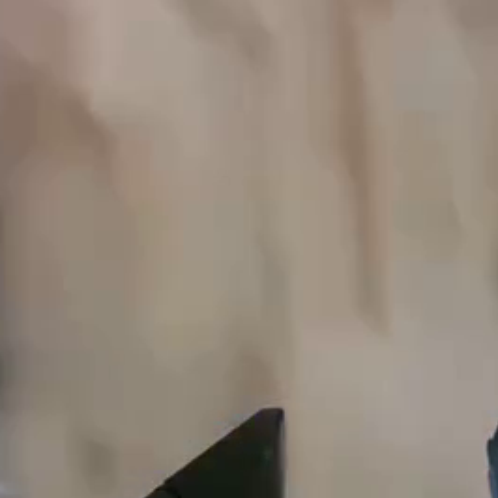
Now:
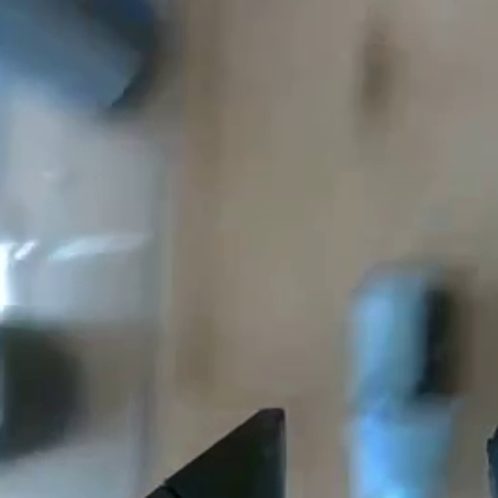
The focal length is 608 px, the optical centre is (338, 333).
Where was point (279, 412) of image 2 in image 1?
on the gripper
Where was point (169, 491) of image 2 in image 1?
on the gripper
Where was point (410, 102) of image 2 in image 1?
[109, 473]
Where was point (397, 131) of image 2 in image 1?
[103, 488]
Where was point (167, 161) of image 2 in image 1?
out of view
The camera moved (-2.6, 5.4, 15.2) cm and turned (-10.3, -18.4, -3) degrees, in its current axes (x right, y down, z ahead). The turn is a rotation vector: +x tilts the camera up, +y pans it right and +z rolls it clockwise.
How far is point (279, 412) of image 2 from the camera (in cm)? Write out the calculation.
Match in image 1: it moves with the camera, so can't triangulate
Depth by eye ≈ 10.7 cm
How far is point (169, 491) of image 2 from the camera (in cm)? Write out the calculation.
Match in image 1: it moves with the camera, so can't triangulate
Depth by eye ≈ 7.3 cm
